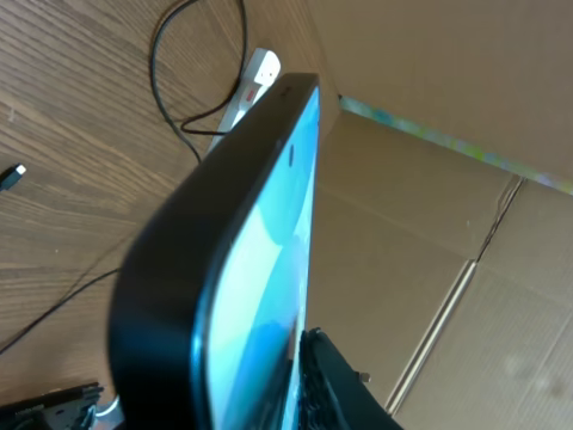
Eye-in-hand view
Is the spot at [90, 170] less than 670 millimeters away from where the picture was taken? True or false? True.
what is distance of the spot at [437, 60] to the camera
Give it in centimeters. 65.6 centimeters.
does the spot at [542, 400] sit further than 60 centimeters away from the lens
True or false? True.
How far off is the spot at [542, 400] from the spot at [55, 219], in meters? 0.938 meters.
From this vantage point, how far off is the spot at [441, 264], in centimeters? 91.5 centimeters.
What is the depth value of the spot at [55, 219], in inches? 16.6 inches.
